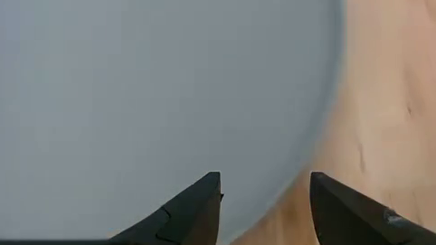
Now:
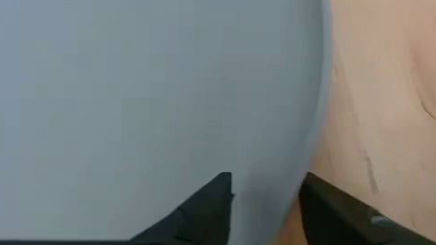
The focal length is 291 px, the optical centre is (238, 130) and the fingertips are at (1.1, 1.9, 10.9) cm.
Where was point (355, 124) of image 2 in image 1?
[355, 120]
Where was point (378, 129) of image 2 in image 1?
[372, 126]
